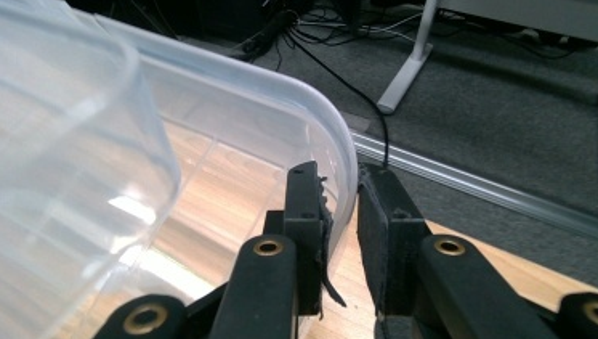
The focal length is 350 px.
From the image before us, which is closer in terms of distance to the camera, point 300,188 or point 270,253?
point 270,253

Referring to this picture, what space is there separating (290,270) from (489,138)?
1327 mm

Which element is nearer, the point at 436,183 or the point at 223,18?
the point at 436,183

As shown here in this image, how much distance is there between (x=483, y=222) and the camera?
3.303 feet

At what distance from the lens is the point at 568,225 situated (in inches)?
38.96

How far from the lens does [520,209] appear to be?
102.5 cm

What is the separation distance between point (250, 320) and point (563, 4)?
1440 millimetres

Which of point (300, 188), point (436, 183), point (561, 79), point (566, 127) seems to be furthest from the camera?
point (561, 79)

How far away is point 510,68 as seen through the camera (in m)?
1.44

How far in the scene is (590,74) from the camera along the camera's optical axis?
1.40m

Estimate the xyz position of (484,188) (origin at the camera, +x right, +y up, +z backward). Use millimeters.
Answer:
(586, -61, -1076)

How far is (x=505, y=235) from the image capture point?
97.9 centimetres

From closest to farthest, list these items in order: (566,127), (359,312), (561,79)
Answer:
(359,312)
(566,127)
(561,79)

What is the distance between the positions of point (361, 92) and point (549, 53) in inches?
35.66

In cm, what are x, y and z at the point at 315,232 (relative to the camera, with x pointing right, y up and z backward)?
(0.4, -1.4, -7.9)

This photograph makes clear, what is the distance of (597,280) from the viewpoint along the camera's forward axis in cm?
89.1

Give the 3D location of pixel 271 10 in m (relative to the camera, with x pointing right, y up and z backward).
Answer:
(-0.116, 0.685, -1.501)

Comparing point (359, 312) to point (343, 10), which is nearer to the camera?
point (359, 312)

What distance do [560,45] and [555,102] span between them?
0.36 meters

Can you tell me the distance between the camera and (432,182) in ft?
3.61

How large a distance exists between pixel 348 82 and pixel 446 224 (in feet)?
2.23

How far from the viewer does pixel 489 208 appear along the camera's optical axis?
1.03 m

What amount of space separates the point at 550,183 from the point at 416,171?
42.5 cm
